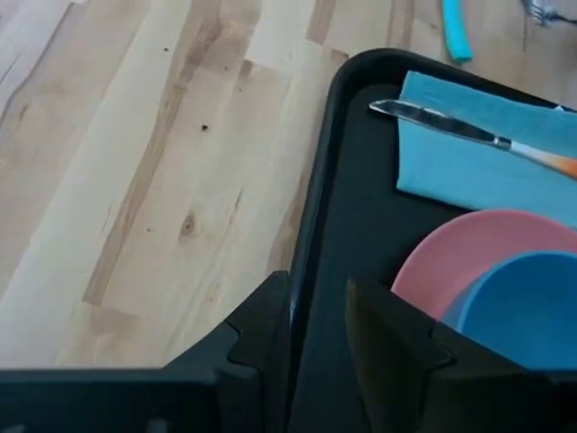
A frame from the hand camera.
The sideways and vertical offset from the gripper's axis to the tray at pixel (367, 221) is 5 cm to the right and 5 cm down.
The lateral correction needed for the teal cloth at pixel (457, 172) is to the right.
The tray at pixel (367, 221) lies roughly 20 cm from the fingertips.
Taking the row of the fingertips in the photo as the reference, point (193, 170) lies above it.
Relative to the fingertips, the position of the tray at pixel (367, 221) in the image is higher.
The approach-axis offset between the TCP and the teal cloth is 23 cm.
